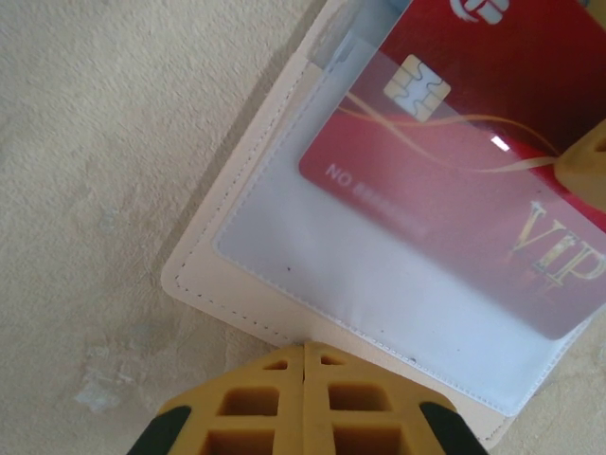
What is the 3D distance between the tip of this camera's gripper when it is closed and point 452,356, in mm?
41

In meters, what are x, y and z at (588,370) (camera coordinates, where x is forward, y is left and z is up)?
(0.117, -0.092, -0.046)

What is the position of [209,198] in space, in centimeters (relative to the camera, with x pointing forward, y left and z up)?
(8.1, 2.0, 0.6)

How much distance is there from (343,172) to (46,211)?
0.063 meters

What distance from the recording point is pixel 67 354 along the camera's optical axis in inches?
3.32

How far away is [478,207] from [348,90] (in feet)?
0.131

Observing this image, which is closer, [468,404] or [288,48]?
[288,48]

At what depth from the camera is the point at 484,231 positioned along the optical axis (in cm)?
8.7

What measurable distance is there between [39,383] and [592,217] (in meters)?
0.133

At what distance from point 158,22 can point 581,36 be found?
0.080 m

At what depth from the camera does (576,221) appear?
3.28 inches

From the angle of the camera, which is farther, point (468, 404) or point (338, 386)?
point (468, 404)

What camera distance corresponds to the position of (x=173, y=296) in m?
0.085

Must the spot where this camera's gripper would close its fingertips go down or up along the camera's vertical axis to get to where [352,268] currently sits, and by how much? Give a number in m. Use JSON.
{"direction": "up", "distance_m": 0.024}

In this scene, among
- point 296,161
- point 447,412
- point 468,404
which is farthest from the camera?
point 468,404

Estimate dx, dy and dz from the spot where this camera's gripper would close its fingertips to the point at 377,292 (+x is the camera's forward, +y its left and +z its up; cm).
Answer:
(-0.2, -1.9, 1.8)

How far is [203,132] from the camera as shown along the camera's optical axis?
78mm

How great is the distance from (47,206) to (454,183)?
0.087 m

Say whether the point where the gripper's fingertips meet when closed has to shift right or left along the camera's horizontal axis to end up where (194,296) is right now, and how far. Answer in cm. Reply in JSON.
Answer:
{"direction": "left", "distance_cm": 2.5}

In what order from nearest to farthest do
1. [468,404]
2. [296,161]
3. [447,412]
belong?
[447,412] < [296,161] < [468,404]

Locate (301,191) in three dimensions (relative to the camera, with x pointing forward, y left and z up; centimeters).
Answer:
(8.3, -0.1, 0.7)

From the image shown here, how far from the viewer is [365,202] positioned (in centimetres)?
8.3

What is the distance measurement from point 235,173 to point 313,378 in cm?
4.5

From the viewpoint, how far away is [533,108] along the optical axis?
0.074m

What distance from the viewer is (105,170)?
7.6cm

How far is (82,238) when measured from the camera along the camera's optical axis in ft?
0.258
